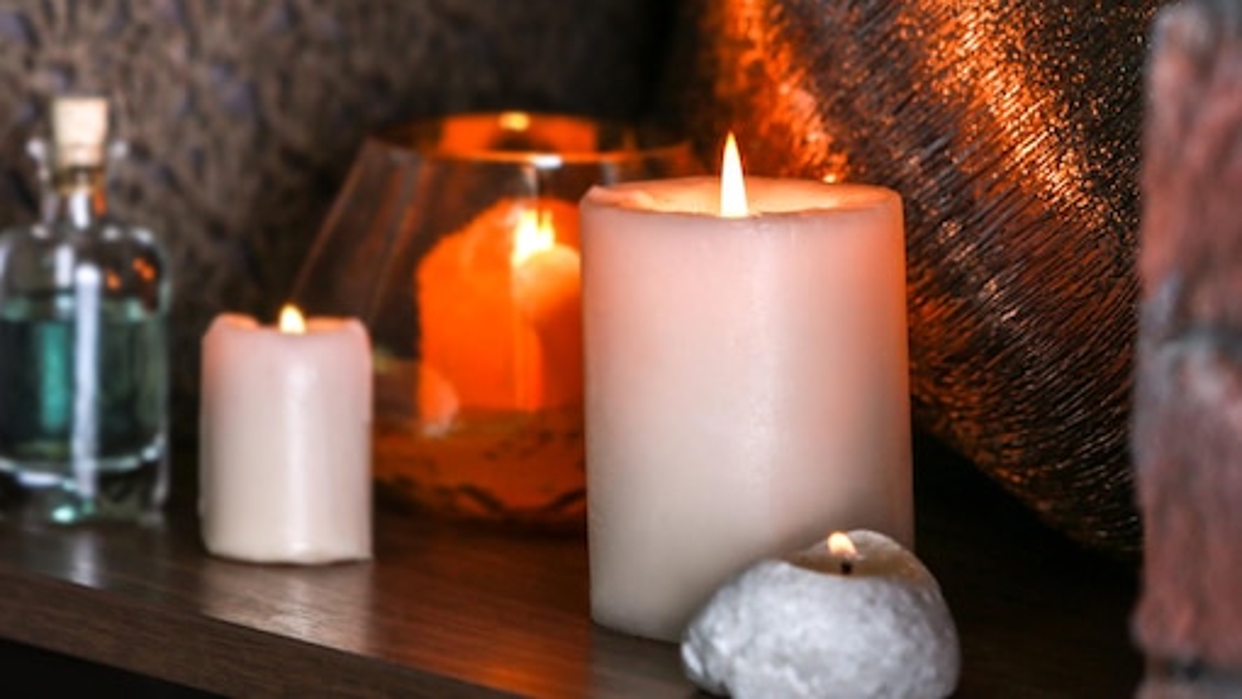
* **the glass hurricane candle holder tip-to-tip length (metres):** 0.103
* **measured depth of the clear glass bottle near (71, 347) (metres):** 0.984
